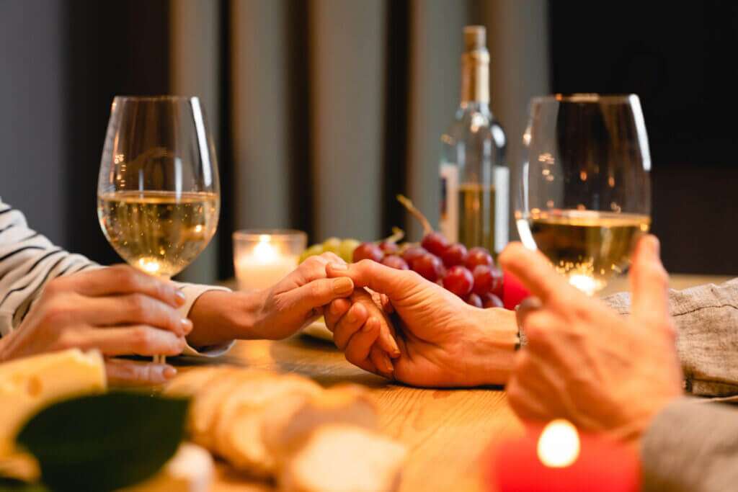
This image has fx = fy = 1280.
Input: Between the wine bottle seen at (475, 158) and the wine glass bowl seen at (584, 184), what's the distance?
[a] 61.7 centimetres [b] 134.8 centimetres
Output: [a] 61.7 centimetres
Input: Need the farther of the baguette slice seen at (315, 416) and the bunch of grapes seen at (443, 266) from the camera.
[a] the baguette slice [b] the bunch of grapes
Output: [b] the bunch of grapes
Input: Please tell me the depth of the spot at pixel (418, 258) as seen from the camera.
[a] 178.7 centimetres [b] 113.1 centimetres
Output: [b] 113.1 centimetres
